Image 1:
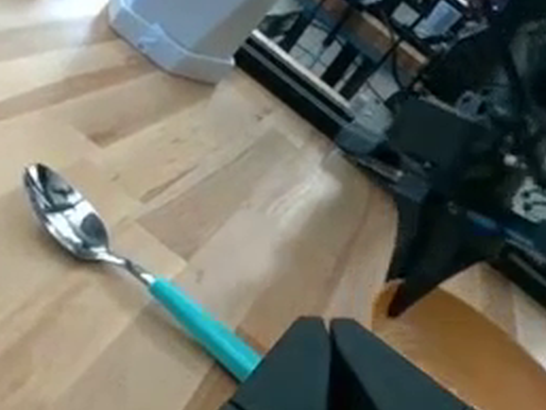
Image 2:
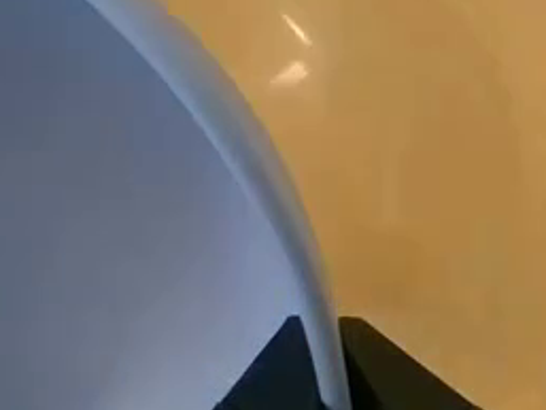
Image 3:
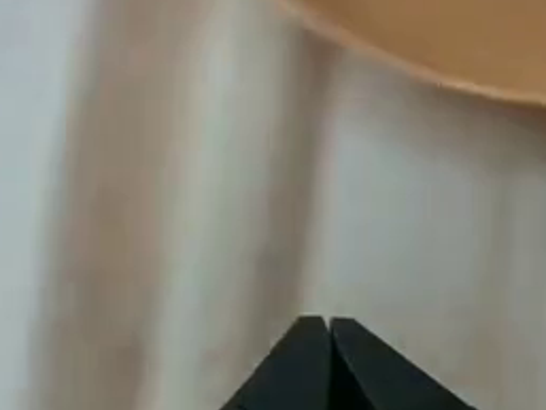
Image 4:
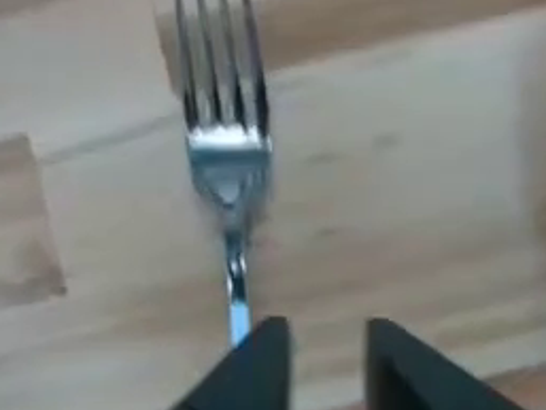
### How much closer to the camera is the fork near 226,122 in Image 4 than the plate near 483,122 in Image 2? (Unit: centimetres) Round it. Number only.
5

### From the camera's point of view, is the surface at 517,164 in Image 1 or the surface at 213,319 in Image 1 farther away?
surface at 517,164 in Image 1

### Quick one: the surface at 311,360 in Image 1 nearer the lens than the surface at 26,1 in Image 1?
Yes.

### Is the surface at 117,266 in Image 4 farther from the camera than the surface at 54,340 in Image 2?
Yes.

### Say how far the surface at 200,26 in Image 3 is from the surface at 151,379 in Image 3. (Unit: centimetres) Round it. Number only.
12

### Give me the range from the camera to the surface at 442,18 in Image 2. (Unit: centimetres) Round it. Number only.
24

